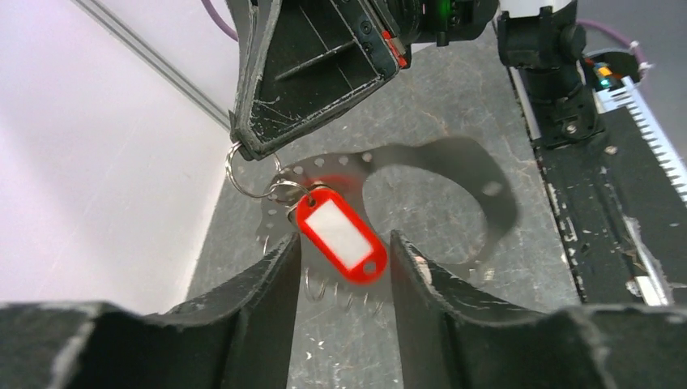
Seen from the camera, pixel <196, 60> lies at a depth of 856mm.
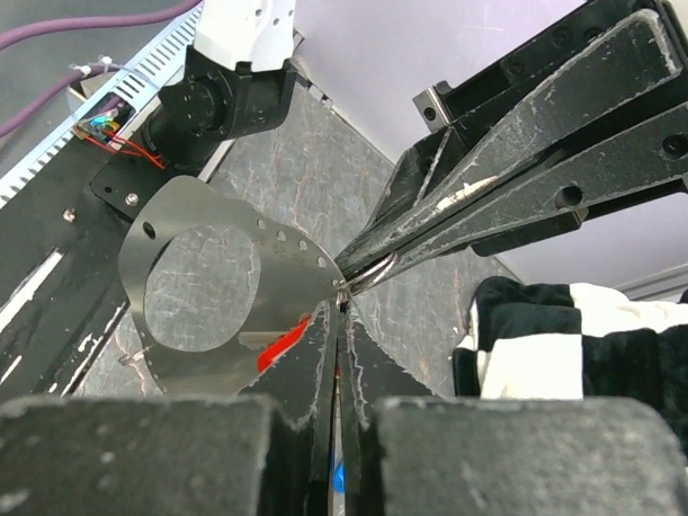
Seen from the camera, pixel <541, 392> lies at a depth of 557mm.
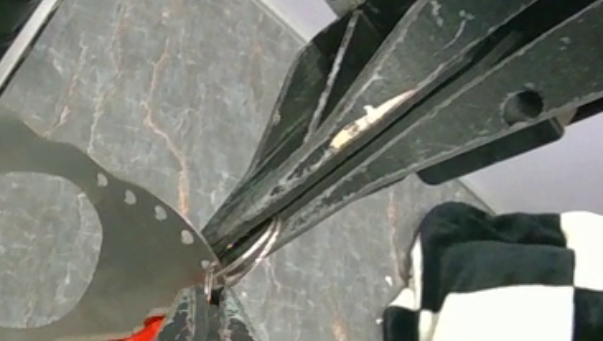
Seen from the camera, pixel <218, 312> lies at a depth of 125mm.
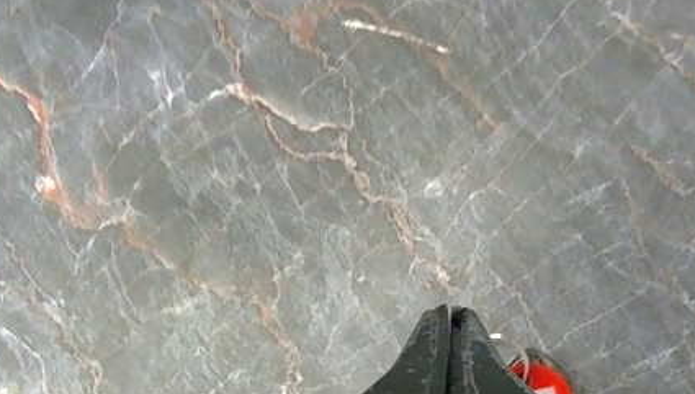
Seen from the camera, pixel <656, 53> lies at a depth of 190mm.
